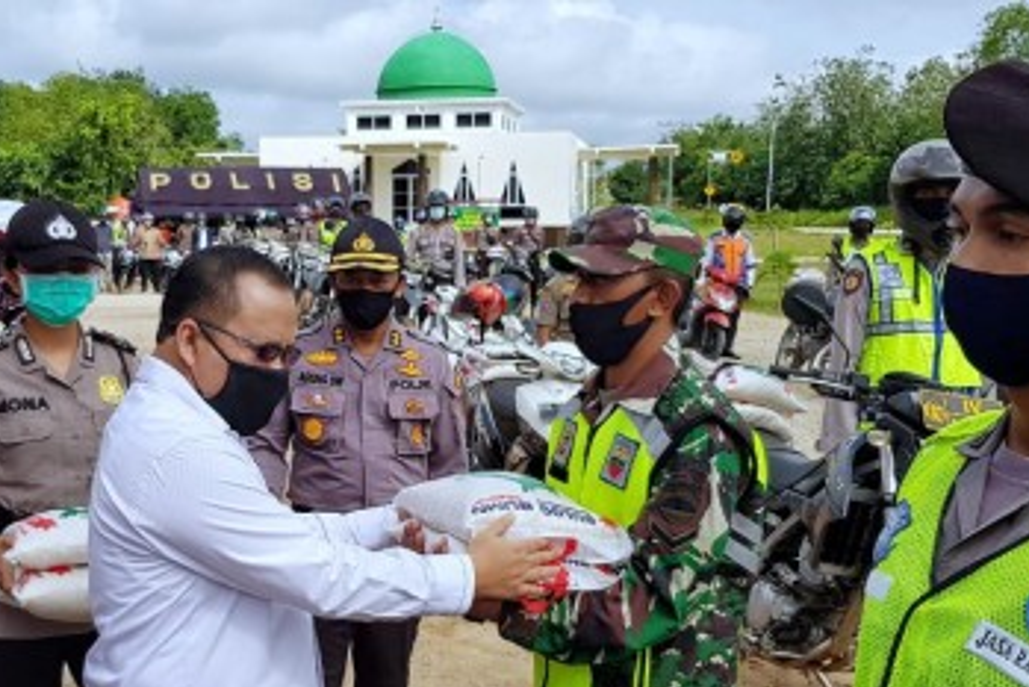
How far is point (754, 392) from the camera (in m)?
4.648
